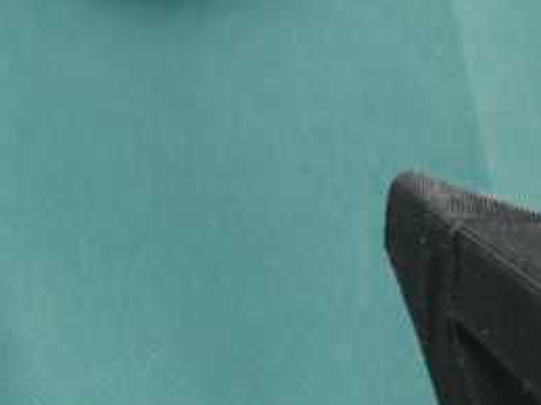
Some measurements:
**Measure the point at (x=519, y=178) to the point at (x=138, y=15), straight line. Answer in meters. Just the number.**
0.078

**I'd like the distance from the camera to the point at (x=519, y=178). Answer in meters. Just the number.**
0.253

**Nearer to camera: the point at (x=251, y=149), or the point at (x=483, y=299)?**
point at (x=483, y=299)

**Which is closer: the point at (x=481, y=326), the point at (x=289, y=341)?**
point at (x=481, y=326)

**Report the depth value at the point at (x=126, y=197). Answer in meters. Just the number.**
0.250

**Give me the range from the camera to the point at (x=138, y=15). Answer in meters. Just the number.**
0.258

